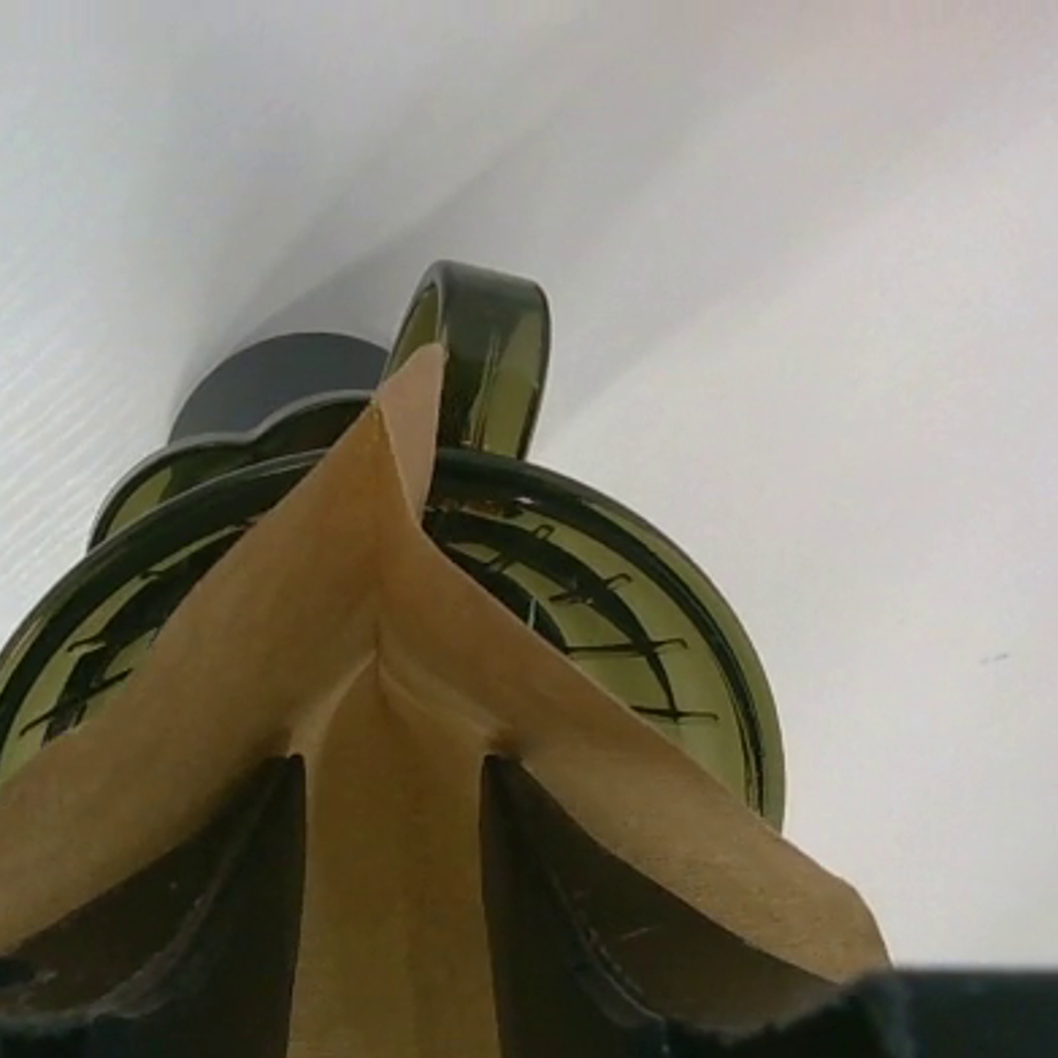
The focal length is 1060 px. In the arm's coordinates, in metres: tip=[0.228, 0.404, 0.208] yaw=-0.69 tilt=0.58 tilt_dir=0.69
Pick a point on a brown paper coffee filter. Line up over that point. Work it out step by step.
Brown paper coffee filter: pixel (328, 642)
Going straight down, the gripper lands at: (390, 775)
Error right in the picture ≈ -0.009 m
Error up in the picture ≈ 0.027 m
Picture right, in the arm's axes = (cos(yaw), sin(yaw)) = (cos(-0.69), sin(-0.69)) = (0.771, -0.637)
Picture up, in the arm's axes = (-sin(yaw), cos(yaw)) = (0.637, 0.771)
Move = error right × picture right + error up × picture up = -0.009 × (0.771, -0.637) + 0.027 × (0.637, 0.771) = (0.010, 0.027) m
Target = tip + move = (0.228, 0.404) + (0.010, 0.027) = (0.238, 0.431) m
Distance to move = √(0.010² + 0.027²) = 0.029 m
Lined up before moving (within 0.02 m)? 0.029 ≥ 0.02, so no
